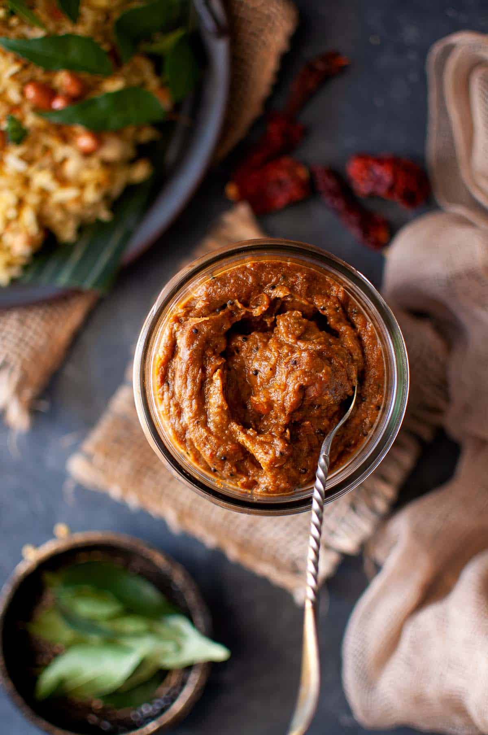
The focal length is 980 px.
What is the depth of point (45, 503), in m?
0.385
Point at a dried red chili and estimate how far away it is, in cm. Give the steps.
Pixel: (350, 208)
Edges: (311, 167), (384, 245)
Size in pixels = sqrt((384 - 311)^2 + (245 - 167)^2) = 107 px
Actual size ≈ 4.0 cm
Distance from the camera = focal length * actual size / size in pixels = 980 * 4.0 / 107 = 36.6 cm
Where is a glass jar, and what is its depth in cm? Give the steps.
Pixel: (358, 456)
Edges: (133, 370), (407, 381)
Size in pixels = sqrt((407 - 133)^2 + (381 - 370)^2) = 274 px
Actual size ≈ 8.1 cm
Distance from the camera = focal length * actual size / size in pixels = 980 * 8.1 / 274 = 29.0 cm
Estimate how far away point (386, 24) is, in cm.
36.4
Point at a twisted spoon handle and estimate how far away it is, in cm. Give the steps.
Pixel: (316, 525)
Edges: (312, 604), (325, 439)
Size in pixels = sqrt((325 - 312)^2 + (604 - 439)^2) = 166 px
Actual size ≈ 4.6 cm
Distance from the camera = focal length * actual size / size in pixels = 980 * 4.6 / 166 = 27.2 cm
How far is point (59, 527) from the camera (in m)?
0.386
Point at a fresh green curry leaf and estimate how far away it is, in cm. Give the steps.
Pixel: (111, 110)
Edges: (39, 113), (161, 106)
Size in pixels = sqrt((161 - 39)^2 + (113 - 106)^2) = 122 px
Actual size ≈ 4.2 cm
Distance from the camera = focal length * actual size / size in pixels = 980 * 4.2 / 122 = 33.7 cm
